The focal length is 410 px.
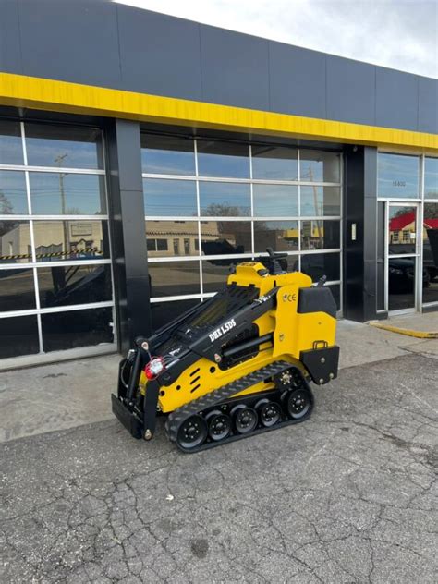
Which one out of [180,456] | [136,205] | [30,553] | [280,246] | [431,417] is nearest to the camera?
[30,553]

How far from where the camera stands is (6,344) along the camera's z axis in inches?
244

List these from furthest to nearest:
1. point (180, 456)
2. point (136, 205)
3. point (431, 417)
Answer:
point (136, 205) > point (431, 417) > point (180, 456)

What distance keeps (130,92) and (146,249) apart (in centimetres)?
225

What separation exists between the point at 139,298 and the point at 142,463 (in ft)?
10.7

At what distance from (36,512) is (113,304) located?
419cm

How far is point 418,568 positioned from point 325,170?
775 centimetres

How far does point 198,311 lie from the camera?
4449 mm

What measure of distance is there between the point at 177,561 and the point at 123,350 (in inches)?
178

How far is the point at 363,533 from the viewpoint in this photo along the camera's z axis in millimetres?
2586

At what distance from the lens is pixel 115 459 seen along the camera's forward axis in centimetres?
355

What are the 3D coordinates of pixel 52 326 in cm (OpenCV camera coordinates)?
(-264, 55, 648)

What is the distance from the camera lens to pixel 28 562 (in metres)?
2.43

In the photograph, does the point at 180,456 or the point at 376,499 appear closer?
the point at 376,499

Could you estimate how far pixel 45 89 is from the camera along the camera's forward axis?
5.32m

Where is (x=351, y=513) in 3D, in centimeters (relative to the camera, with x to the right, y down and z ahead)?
(90, 150, 278)

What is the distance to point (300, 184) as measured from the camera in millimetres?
8438

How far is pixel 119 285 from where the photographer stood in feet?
21.7

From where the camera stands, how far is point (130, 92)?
19.1ft

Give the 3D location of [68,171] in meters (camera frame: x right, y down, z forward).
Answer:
(-2.34, -1.88, 6.39)

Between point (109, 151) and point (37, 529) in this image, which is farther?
point (109, 151)

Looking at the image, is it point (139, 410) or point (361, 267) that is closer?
point (139, 410)

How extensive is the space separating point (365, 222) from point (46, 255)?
20.2ft
